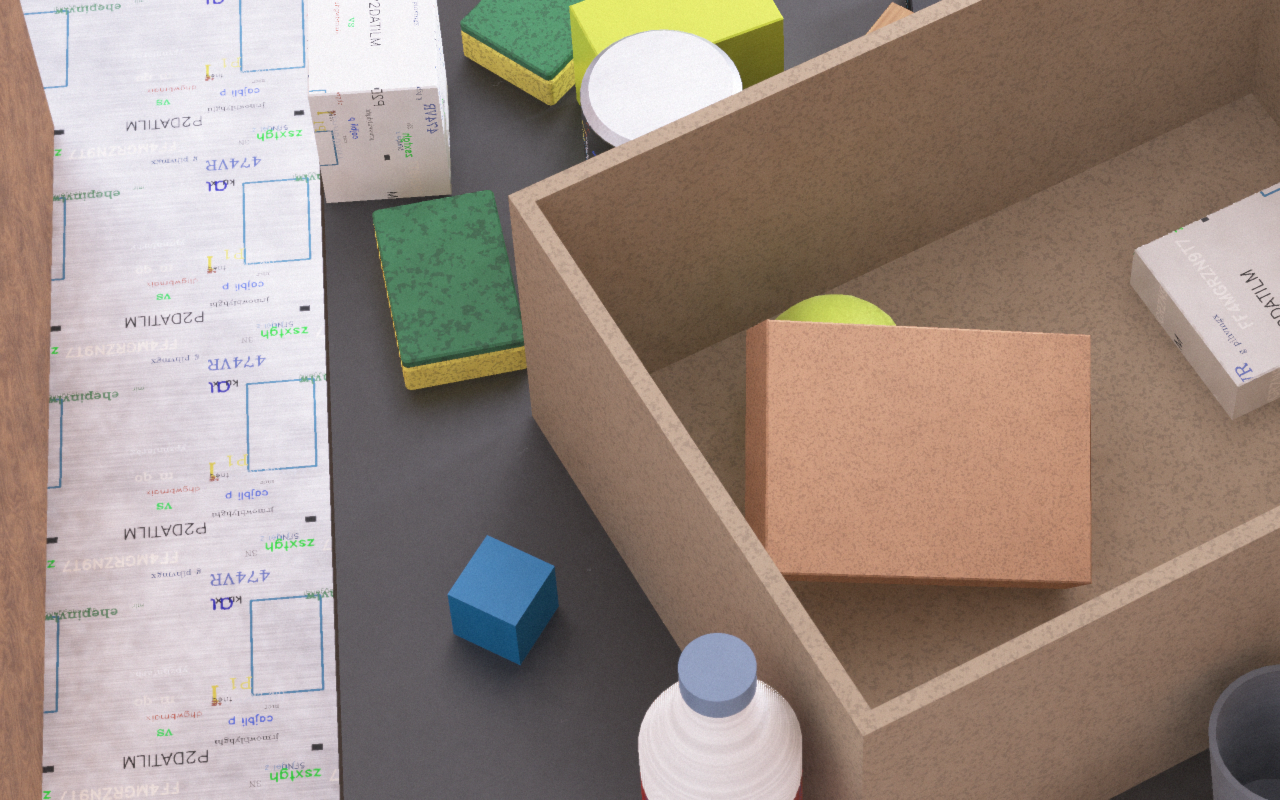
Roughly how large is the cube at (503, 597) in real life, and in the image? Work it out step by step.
Actual size ≈ 4.7 cm
Endpoints: (480, 645), (526, 553)
Size in pixels = sqrt((526 - 480)^2 + (645 - 553)^2) = 103 px
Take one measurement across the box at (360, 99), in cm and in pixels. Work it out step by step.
Actual size ≈ 6.5 cm
Endpoints: (309, 101), (447, 96)
Size in pixels = sqrt((447 - 309)^2 + (101 - 96)^2) = 138 px
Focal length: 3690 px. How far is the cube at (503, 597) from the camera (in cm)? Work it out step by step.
Depth = focal length * actual size / size in pixels = 3690 * 4.7 / 103 = 168.4 cm
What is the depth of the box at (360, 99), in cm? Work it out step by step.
Depth = focal length * actual size / size in pixels = 3690 * 6.5 / 138 = 173.8 cm
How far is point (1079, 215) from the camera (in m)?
1.761
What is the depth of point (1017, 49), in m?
1.666
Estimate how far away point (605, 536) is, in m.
1.674
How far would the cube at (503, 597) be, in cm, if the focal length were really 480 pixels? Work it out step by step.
Depth = focal length * actual size / size in pixels = 480 * 4.7 / 103 = 21.9 cm
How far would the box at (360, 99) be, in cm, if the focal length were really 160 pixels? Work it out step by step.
Depth = focal length * actual size / size in pixels = 160 * 6.5 / 138 = 7.5 cm
